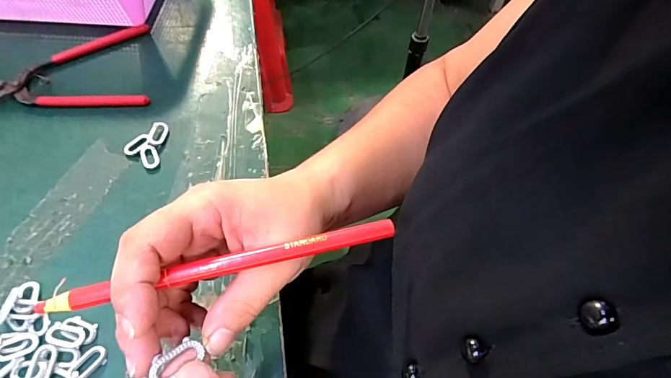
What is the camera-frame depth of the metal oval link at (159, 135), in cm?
36.2
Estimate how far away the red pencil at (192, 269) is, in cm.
19.2
